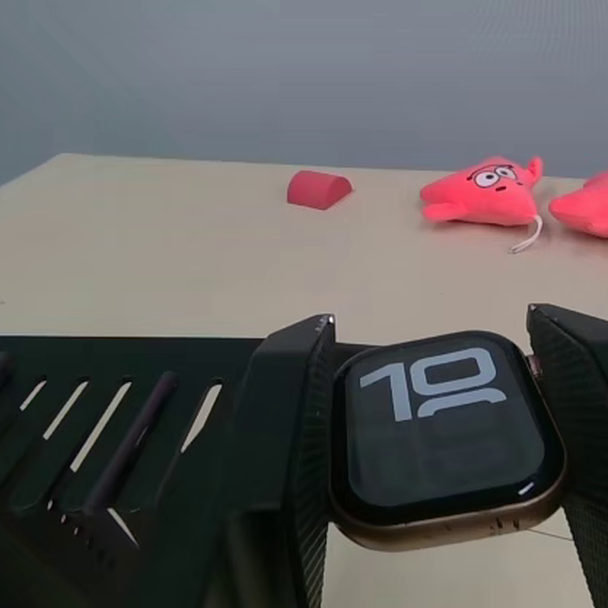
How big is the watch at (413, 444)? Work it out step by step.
Actual size ≈ 3.2 cm
Edge pixels: (333, 458), (553, 421)
Size in the image = sqrt((553 - 333)^2 + (458 - 421)^2) = 223 px
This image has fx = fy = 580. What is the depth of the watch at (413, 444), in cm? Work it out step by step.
Depth = focal length * actual size / size in the image = 580 * 3.2 / 223 = 8.3 cm
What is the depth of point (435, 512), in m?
0.075
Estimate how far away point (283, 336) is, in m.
0.088
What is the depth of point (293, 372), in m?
0.076
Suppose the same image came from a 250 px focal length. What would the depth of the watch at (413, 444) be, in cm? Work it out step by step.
Depth = focal length * actual size / size in the image = 250 * 3.2 / 223 = 3.6 cm
